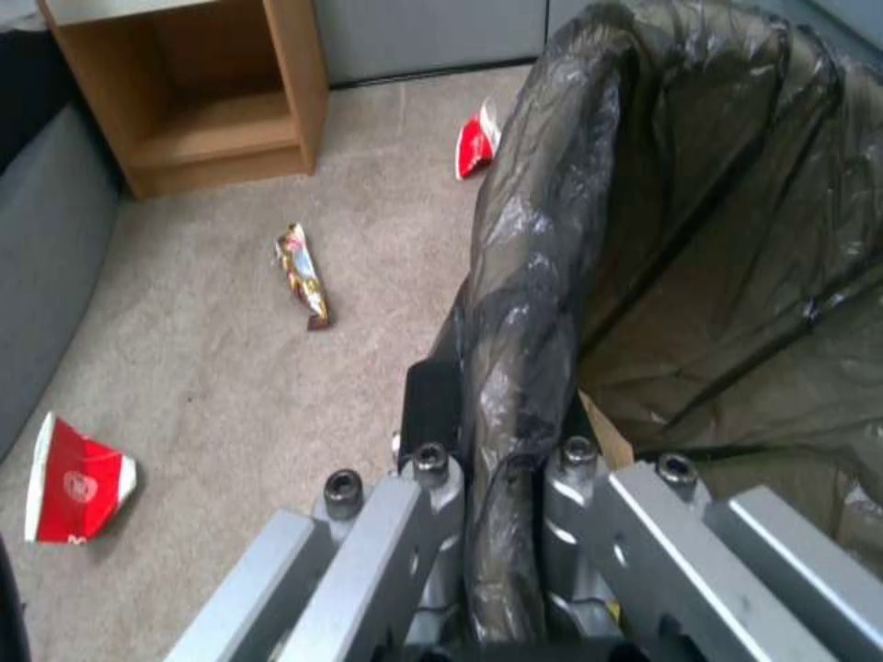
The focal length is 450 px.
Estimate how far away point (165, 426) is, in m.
0.657
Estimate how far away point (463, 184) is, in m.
0.902
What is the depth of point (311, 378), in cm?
67.9
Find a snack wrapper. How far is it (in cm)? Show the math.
Pixel: (303, 274)
Opposite edges: (286, 231), (320, 330)
Size in the image = √((320 - 286)² + (330 - 231)²) = 105 px
Real size ≈ 18.0 cm
Depth = focal length × real size / size in the image = 450 × 18.0 / 105 = 77.1 cm
